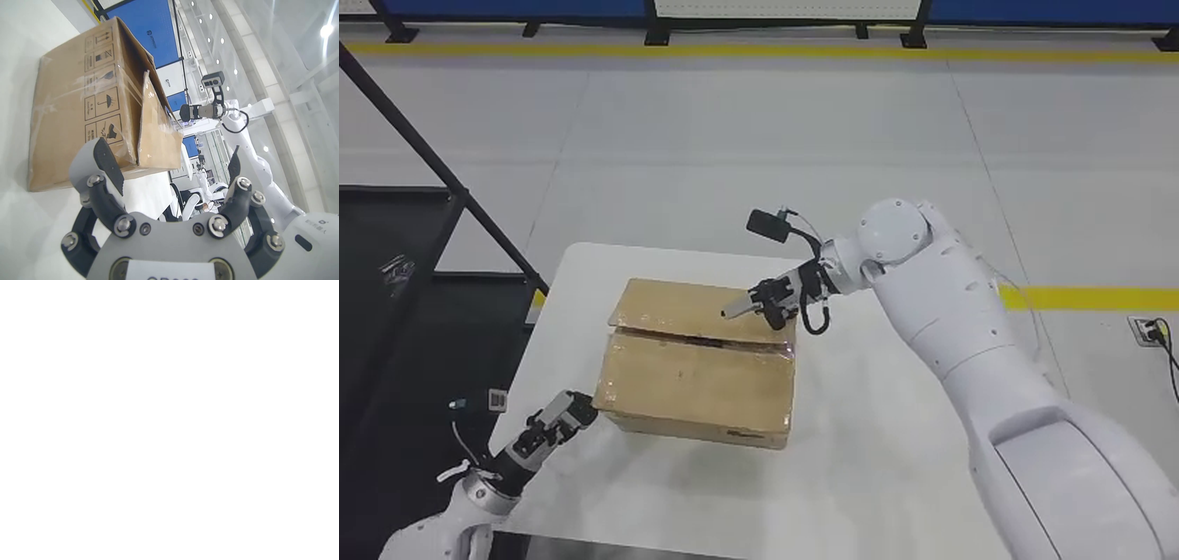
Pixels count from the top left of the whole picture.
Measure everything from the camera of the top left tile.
I want to know how far the box at pixel (79, 105) is from the camera. Measure in meters.
=> 0.159
What is the Euclidean distance between point (300, 230) and the box at pixel (79, 105) (meters)?
=> 0.631
Depth reading at point (229, 106) (meters)?
=> 0.474
What's the distance to point (65, 203) from the camera position (meters)?
=> 0.194
If you measured straight from point (38, 76) to point (268, 83) with a ruler, what would you get (meters)?
=> 6.447
Point (38, 76) vs point (287, 115), which is nearer the lens?
=> point (38, 76)
